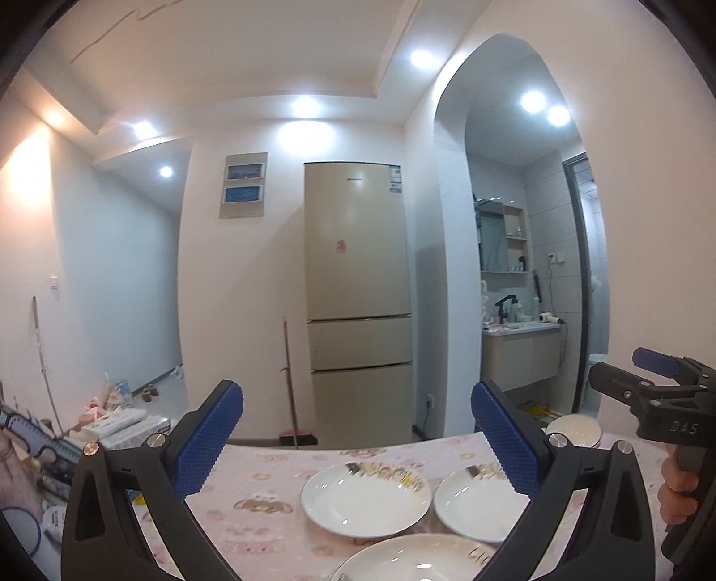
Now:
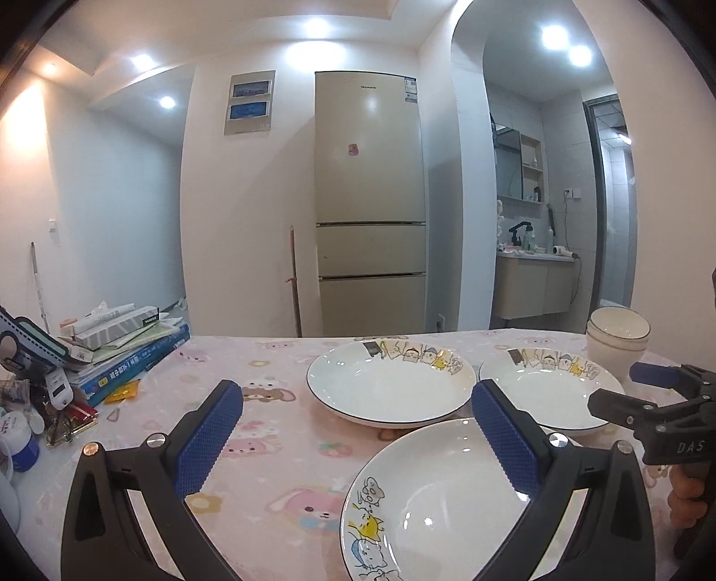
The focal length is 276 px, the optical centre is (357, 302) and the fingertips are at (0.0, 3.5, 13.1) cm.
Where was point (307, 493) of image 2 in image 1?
[303, 579]
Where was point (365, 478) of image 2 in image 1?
[341, 573]
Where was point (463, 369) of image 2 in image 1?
[424, 488]
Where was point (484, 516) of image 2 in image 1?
out of view
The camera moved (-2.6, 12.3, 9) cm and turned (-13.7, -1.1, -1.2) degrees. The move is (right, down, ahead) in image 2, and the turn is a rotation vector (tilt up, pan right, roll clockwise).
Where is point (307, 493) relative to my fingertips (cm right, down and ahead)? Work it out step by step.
In image 1: (303, 579)
Lens distortion: too large to triangulate
Estimated depth: about 17.8 cm
Right of the camera: about -4.0 cm
Down from the camera: about 15.3 cm
Offset = (right, down, depth) - fingertips = (-4.0, 15.3, 17.8) - (0.0, 3.5, 13.1) = (-4.0, 11.8, 4.7) cm
Between the fingers? no
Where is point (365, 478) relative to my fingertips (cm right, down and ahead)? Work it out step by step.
In image 1: (341, 573)
Lens distortion: too large to triangulate
Estimated depth: about 16.5 cm
Right of the camera: about 0.6 cm
Down from the camera: about 12.4 cm
Offset = (right, down, depth) - fingertips = (0.6, 12.4, 16.5) - (0.0, 3.5, 13.1) = (0.6, 8.9, 3.4) cm
Between the fingers? no
